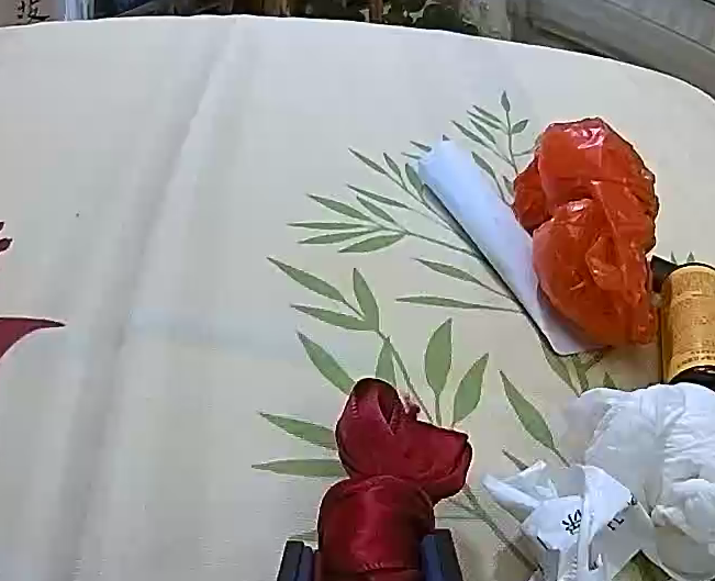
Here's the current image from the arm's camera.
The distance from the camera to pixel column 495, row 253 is 21.0 cm.
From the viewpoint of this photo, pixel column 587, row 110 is 33.8 cm away.
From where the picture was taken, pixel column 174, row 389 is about 15.9 cm away.
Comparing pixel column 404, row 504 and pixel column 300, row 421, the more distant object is pixel column 300, row 421.
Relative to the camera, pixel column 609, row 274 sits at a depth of 16.9 cm.
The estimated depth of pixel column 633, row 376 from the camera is 18.5 cm.
